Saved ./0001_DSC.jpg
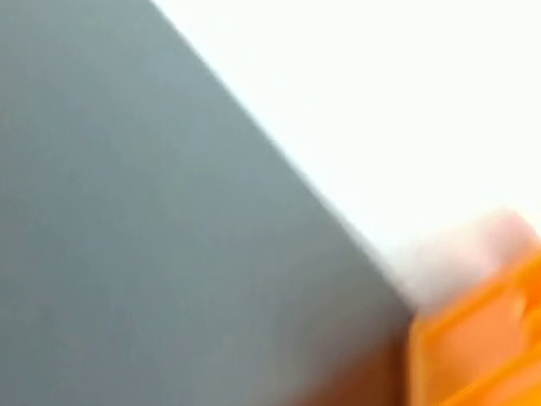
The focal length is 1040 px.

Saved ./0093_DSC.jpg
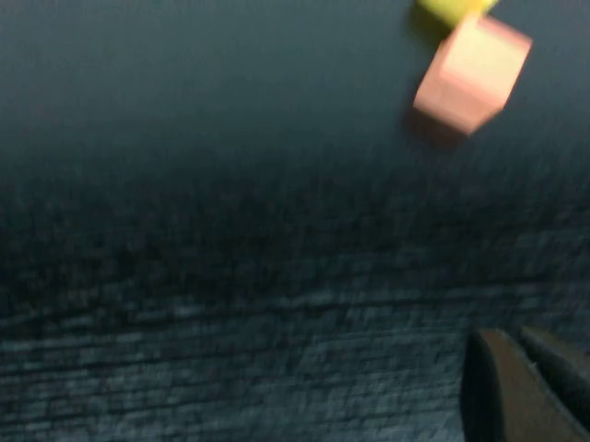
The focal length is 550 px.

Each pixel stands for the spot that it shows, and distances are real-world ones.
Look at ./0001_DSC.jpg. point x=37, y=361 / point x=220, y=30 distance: 29.9 centimetres
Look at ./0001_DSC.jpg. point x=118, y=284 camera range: 37.2 centimetres
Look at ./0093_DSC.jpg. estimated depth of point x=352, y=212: 29.2 centimetres
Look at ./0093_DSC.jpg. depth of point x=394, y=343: 28.8 centimetres
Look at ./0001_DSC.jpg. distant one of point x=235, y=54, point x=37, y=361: Point x=235, y=54
